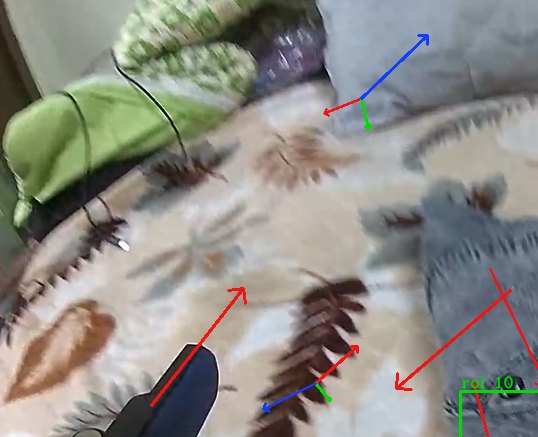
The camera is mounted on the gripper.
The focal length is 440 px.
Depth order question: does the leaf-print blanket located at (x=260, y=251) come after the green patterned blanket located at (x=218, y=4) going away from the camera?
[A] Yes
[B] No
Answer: [B]
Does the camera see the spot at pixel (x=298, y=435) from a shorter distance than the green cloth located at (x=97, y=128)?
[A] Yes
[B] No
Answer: [A]
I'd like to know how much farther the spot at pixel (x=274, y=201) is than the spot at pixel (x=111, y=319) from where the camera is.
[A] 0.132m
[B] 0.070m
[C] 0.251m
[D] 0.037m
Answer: [B]
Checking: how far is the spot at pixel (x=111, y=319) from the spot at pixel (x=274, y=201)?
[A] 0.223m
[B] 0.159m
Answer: [A]
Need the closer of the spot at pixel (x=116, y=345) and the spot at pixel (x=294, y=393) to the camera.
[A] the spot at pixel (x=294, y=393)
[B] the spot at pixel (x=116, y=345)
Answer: [A]
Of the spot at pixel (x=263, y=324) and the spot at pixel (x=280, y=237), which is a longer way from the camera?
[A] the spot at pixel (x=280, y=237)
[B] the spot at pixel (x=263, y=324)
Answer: [A]
